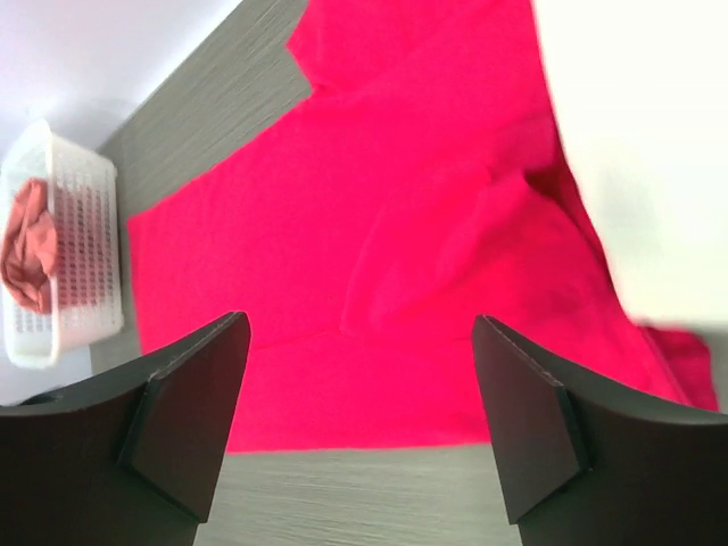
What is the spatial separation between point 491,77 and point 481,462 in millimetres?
270

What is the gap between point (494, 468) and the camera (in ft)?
1.016

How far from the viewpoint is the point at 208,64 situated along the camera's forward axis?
539 millimetres

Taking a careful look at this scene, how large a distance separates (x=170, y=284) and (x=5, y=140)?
415 millimetres

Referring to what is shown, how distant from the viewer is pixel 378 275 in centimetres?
36.9

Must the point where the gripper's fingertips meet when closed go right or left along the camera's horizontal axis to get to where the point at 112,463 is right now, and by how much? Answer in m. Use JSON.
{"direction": "left", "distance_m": 0.038}

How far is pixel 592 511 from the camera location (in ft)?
0.237

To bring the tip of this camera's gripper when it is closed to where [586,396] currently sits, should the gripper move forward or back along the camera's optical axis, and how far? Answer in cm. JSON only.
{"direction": "back", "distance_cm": 6.9}

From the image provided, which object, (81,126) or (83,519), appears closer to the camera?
(83,519)

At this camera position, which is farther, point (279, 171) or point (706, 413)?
point (279, 171)

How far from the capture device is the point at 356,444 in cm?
38.8

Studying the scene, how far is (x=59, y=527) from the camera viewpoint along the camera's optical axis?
0.064 metres

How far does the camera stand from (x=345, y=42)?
1.282ft

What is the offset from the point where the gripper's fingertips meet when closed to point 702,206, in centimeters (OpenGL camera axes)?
(13.6, 4.4, -2.5)

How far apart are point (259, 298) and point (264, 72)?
0.241 meters

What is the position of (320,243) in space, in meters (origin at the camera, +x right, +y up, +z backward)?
(-0.042, 0.026, -0.415)

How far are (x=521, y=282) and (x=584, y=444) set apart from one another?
228 millimetres

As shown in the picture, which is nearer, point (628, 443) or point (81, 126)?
point (628, 443)

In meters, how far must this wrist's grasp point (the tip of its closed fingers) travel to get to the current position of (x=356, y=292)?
0.232

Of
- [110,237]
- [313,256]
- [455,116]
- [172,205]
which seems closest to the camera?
[455,116]

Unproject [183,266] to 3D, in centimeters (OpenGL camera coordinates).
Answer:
(-23.6, 0.7, -57.5)

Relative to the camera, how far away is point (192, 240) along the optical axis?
56.0 centimetres

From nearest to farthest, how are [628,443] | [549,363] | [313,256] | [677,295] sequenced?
1. [628,443]
2. [549,363]
3. [677,295]
4. [313,256]

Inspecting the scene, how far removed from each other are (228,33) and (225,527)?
578 mm

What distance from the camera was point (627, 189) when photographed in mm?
190

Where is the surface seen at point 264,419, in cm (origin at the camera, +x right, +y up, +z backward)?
(-10.6, -15.4, -46.7)

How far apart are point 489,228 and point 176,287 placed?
0.440m
